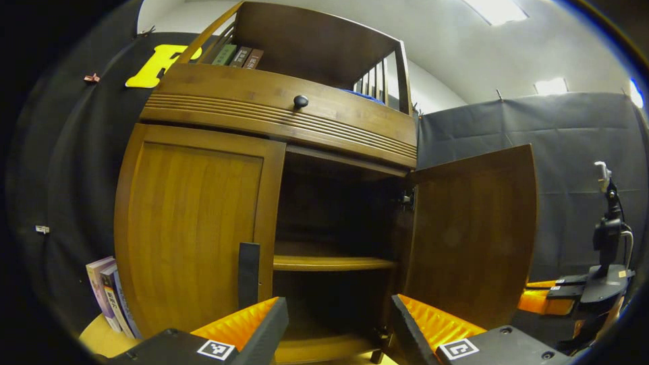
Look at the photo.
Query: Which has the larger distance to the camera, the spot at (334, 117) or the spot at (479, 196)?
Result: The spot at (334, 117)
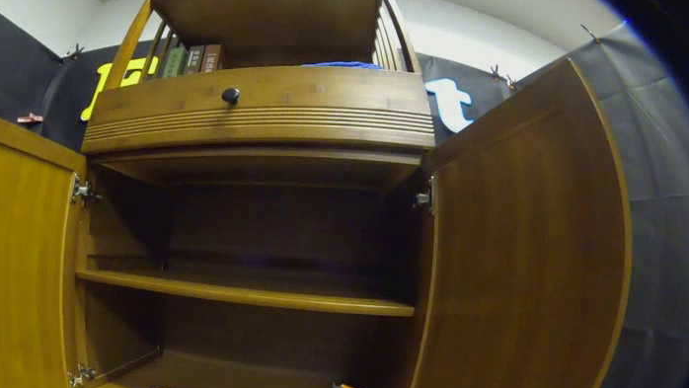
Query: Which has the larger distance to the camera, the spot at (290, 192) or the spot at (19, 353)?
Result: The spot at (290, 192)
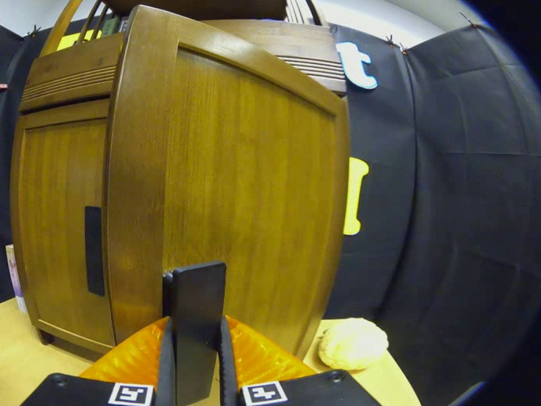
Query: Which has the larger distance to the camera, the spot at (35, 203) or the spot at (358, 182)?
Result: The spot at (358, 182)
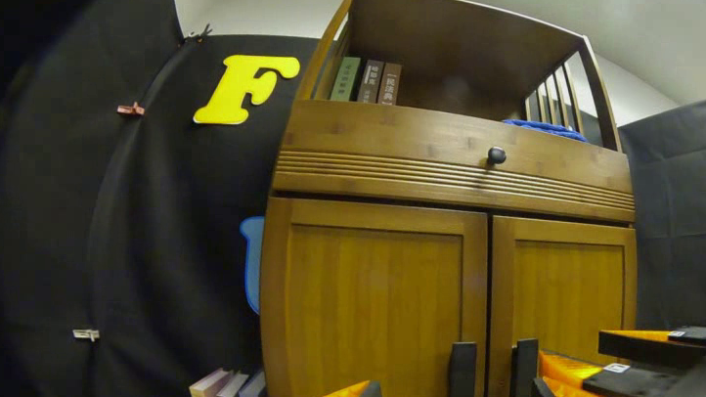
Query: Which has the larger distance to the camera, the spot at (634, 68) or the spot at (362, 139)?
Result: The spot at (634, 68)
